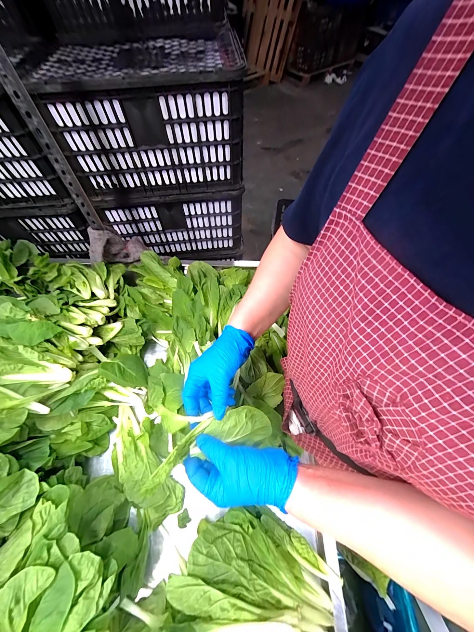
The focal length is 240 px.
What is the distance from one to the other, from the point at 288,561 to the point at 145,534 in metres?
0.241

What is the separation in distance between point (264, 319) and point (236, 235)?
577mm

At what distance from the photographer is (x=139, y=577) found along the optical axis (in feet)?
1.231

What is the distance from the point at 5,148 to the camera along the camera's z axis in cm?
56.3

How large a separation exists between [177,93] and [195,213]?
305 millimetres

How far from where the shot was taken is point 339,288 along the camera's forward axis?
0.216m

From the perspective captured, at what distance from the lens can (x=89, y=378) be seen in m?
0.472

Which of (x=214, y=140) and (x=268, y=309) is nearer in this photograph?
(x=268, y=309)

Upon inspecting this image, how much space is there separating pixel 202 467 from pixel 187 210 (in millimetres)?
712

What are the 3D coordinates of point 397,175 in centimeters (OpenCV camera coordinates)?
(12.0, -10.5, 17.8)

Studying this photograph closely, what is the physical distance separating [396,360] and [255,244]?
1.761m

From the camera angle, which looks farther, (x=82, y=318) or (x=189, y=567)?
(x=82, y=318)

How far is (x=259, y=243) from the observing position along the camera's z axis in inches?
72.36

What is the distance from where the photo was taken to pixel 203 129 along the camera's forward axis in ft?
1.898

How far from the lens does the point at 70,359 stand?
18.55 inches

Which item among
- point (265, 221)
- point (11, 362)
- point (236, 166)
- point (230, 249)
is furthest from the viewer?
point (265, 221)

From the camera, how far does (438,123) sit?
0.157 meters

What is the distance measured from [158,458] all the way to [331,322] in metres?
0.438

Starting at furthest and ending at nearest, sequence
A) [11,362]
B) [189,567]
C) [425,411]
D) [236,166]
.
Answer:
[236,166]
[11,362]
[189,567]
[425,411]

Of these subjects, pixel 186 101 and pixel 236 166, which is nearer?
pixel 186 101

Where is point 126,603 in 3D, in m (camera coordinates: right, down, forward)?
(-0.161, 0.422, 0.348)

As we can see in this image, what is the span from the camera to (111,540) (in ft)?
1.217

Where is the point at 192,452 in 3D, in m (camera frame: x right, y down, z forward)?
(-0.060, 0.184, 0.320)
